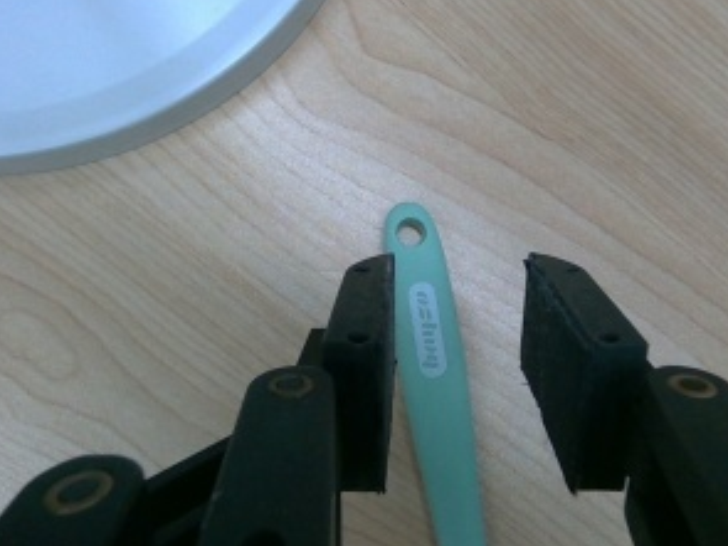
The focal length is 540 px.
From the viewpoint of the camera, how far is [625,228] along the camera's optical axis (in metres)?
0.150

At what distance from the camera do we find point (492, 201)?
0.151m

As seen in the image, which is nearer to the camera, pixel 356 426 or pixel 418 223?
pixel 356 426

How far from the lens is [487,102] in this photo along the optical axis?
0.154m

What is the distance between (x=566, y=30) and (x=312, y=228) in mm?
97

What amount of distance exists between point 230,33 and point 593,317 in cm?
12.1

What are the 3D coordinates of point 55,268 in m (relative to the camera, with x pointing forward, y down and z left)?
(0.151, -0.001, 0.082)

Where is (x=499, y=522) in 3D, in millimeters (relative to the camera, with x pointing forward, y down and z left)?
(143, 67, -37)

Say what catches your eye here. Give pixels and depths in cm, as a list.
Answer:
- teal utensil handle (425, 337): 14.3 cm

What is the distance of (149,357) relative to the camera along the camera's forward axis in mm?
148

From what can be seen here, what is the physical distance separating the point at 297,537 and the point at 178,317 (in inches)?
4.35

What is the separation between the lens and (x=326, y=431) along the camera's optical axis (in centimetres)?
6.1

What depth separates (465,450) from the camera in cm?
14.1

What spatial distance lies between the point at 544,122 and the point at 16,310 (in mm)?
154

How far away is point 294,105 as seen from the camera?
155 mm

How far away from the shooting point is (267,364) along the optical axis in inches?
5.82
